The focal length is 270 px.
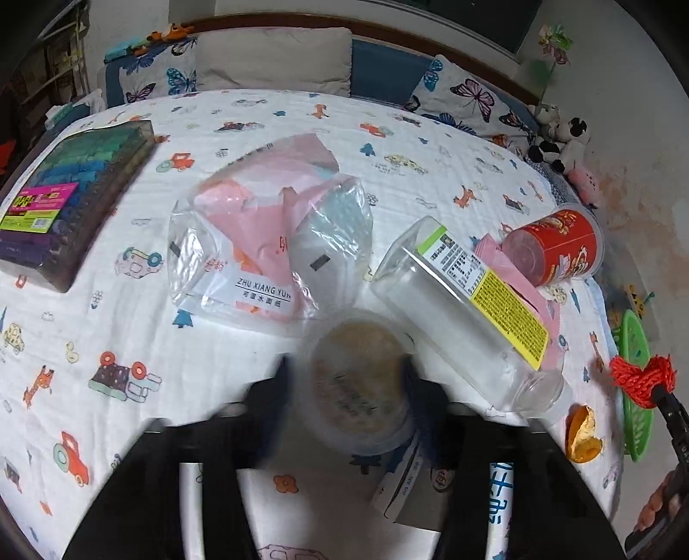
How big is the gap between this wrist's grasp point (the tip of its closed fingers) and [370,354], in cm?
1.8

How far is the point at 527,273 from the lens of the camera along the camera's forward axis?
0.646 feet

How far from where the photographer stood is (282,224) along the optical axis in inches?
5.38

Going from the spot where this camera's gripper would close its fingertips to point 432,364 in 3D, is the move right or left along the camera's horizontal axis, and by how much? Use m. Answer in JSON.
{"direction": "right", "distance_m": 0.058}

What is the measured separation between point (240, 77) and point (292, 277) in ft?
3.159

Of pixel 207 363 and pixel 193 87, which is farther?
pixel 193 87

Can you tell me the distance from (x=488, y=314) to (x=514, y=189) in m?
0.318

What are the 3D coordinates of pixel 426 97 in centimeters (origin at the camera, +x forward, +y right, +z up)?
(79.1, 32.2, 76.4)

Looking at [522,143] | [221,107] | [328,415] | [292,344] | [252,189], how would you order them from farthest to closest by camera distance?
[522,143] → [221,107] → [292,344] → [252,189] → [328,415]

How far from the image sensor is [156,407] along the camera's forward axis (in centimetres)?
11.6

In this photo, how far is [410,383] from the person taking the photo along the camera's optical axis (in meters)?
0.101

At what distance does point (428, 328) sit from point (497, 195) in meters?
0.241

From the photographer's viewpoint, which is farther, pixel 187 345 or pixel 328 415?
pixel 187 345

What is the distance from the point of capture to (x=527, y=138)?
84.8cm

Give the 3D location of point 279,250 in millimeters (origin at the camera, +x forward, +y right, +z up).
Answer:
(137, -34, 22)

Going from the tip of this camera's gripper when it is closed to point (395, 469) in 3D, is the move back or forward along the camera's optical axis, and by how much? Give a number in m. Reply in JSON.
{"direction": "back", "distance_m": 0.022}

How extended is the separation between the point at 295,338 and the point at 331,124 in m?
0.275

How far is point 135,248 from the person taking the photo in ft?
0.531

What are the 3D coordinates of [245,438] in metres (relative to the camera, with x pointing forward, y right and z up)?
(0.066, -0.029, -0.043)

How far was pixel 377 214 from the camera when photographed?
219mm

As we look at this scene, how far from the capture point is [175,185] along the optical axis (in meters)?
0.198

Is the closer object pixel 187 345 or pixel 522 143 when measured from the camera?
pixel 187 345

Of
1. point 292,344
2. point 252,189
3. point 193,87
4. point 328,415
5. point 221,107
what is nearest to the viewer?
point 328,415

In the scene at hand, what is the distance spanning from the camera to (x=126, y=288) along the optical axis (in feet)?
0.478

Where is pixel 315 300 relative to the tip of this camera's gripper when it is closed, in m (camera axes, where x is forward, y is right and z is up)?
(0.017, -0.015, 0.031)

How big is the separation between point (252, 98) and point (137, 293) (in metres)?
0.335

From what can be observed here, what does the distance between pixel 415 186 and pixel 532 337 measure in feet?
0.623
